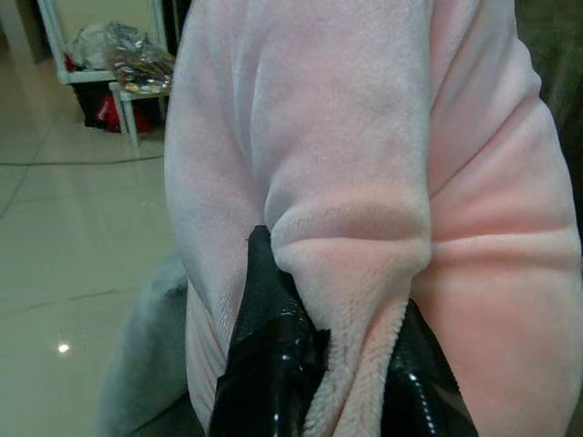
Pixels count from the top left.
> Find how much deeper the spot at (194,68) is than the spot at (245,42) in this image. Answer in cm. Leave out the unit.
2.5
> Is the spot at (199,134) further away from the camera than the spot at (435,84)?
Yes
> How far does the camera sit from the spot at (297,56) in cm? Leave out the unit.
8.2
